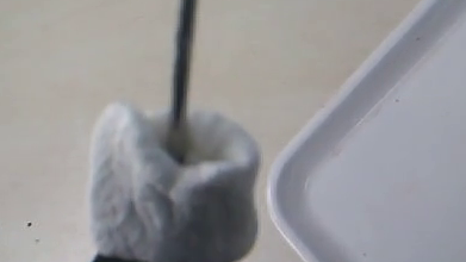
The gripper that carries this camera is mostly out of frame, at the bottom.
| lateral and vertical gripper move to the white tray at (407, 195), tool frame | 0.113 metres to the right / 0.063 metres down. |
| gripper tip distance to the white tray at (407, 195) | 0.186 metres. |
